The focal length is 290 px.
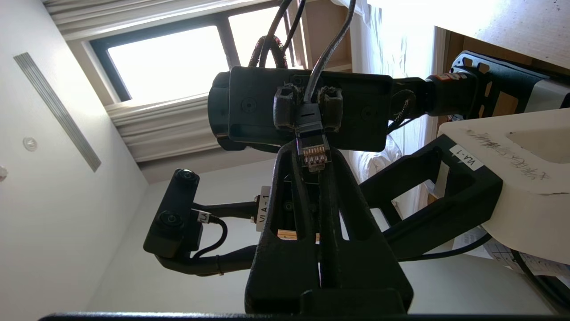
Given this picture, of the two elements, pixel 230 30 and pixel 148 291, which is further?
pixel 230 30

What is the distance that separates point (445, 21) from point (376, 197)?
0.529 meters

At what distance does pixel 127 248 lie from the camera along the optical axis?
2319 mm

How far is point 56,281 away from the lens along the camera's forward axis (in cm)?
174.0

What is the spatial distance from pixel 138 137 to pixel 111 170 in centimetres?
44.1

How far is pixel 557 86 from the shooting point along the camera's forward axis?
0.391 metres

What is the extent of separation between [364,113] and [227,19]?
2.484 metres

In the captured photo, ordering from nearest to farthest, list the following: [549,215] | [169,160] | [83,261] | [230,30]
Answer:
[549,215], [83,261], [230,30], [169,160]

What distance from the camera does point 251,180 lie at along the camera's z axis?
10.022ft

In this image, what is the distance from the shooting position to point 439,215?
0.805ft

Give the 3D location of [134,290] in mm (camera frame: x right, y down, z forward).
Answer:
(-1056, 928, 2021)

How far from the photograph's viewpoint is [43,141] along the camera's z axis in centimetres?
185.4

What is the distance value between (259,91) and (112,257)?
258.0cm

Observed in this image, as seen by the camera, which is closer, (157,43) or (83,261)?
(83,261)

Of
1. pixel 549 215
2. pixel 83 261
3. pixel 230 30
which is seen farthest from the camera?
pixel 230 30

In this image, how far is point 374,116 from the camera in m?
0.201

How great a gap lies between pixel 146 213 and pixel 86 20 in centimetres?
163.5

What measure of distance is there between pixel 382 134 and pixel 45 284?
2196 mm

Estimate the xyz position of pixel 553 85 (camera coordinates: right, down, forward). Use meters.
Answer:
(0.370, -0.099, 0.396)

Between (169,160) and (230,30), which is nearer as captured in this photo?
(230,30)

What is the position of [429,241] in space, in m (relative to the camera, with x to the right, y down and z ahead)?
(0.129, 0.075, 0.257)

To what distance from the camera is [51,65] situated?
2048mm

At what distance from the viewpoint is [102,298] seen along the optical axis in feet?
6.447
